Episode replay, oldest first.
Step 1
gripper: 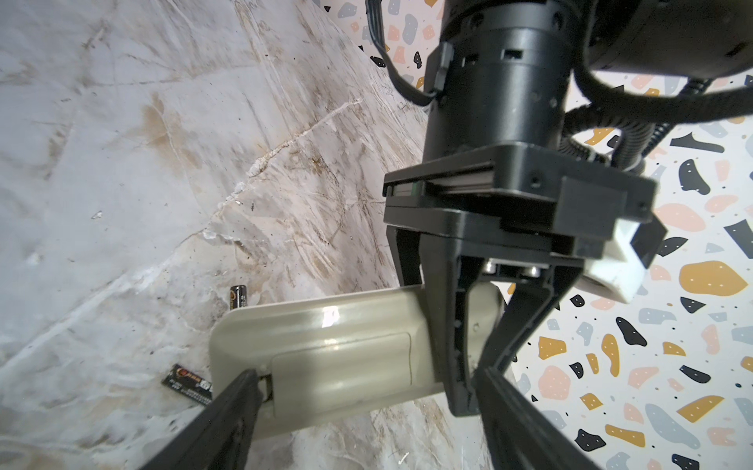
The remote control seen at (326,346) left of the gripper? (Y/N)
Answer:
Y
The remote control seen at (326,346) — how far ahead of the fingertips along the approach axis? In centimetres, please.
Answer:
1.0 cm
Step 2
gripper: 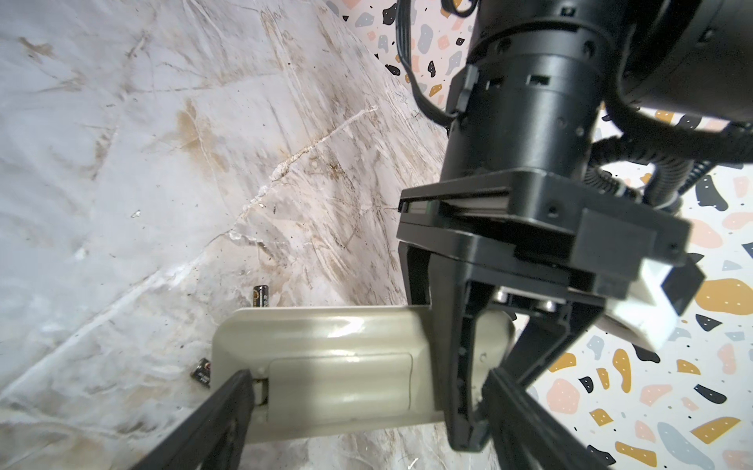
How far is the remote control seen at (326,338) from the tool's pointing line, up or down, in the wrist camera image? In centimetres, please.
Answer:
up 0.8 cm
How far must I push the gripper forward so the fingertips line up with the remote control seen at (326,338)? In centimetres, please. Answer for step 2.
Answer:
1.2 cm
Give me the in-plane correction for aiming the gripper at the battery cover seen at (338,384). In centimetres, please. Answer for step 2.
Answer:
left 1.1 cm and down 0.6 cm
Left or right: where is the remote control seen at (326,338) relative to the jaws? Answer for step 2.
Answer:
left
